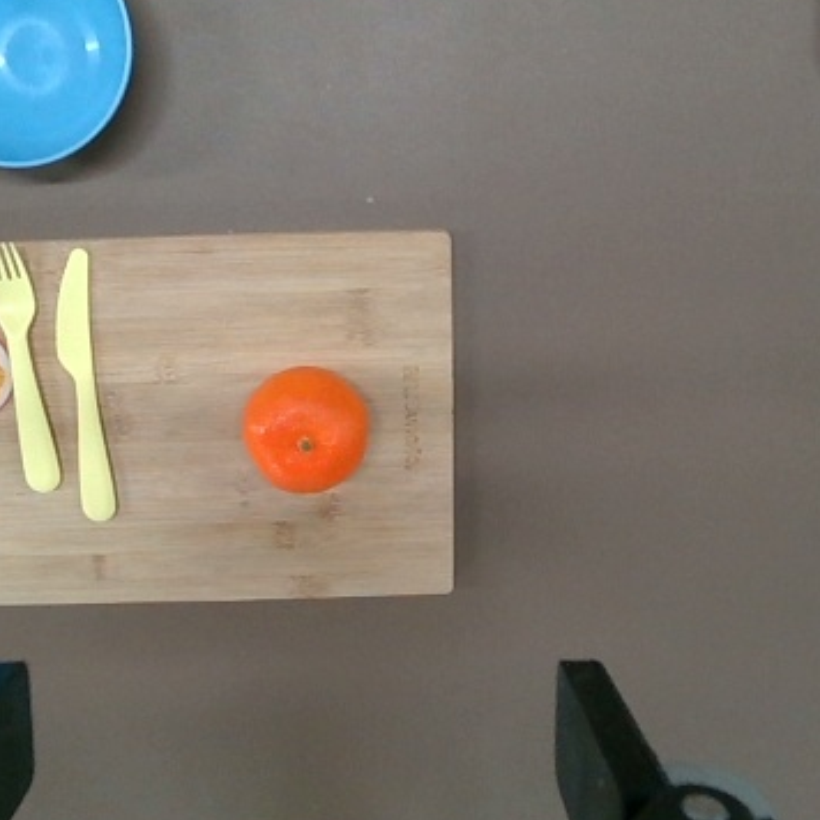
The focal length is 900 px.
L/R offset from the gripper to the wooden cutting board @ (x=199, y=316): left by 8.6 centimeters
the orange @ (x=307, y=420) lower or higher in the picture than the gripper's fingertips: higher
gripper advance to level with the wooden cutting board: 39.7 centimeters
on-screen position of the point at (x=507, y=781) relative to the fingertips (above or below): below
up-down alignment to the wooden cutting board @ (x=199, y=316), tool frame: up by 4.4 centimeters
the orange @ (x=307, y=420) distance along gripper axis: 34.6 centimeters
